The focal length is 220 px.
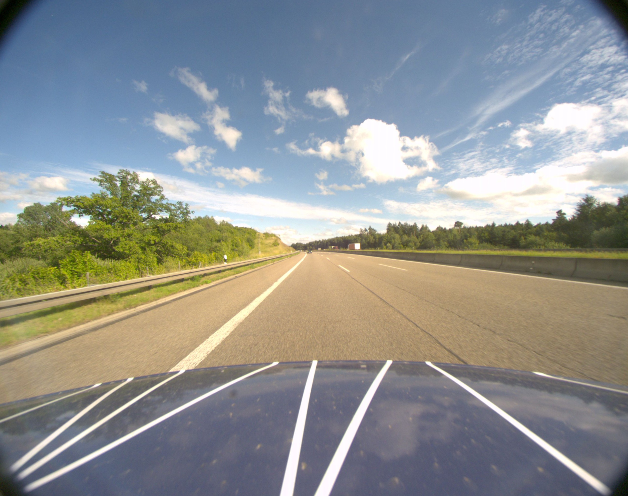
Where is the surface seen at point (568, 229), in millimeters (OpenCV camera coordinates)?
(67741, -5602, 58987)

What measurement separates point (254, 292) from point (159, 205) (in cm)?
4327

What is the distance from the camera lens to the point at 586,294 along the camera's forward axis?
6619 mm

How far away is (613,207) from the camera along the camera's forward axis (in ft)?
178

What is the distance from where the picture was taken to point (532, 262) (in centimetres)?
1088

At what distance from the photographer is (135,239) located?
3621 cm

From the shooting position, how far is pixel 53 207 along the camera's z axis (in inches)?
2434

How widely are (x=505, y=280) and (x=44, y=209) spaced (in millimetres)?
96617

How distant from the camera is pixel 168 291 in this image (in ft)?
28.0

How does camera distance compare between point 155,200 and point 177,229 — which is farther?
point 155,200

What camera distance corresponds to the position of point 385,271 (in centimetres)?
1472

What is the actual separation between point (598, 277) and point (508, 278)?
2.57m

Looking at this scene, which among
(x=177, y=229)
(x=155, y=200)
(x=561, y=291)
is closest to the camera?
(x=561, y=291)

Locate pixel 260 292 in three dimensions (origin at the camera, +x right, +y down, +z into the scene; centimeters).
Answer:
(-215, 166, 874)

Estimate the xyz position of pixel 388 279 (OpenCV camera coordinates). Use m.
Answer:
(3.74, 1.45, 11.22)

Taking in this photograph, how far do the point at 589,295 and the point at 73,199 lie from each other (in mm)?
45509

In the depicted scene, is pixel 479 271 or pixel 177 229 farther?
pixel 177 229

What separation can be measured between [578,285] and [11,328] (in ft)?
53.1

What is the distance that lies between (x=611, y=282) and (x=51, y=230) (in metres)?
99.6

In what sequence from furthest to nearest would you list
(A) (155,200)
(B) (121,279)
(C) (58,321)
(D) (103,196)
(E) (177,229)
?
(A) (155,200), (E) (177,229), (D) (103,196), (B) (121,279), (C) (58,321)

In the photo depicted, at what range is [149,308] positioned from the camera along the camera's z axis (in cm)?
674

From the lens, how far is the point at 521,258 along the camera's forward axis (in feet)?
38.3

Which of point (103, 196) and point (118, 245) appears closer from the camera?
point (103, 196)
